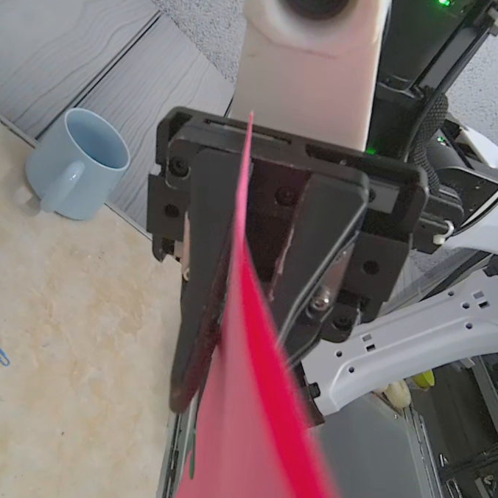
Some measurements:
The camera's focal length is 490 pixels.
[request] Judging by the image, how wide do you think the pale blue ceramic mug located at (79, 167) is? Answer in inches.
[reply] 3.8 inches
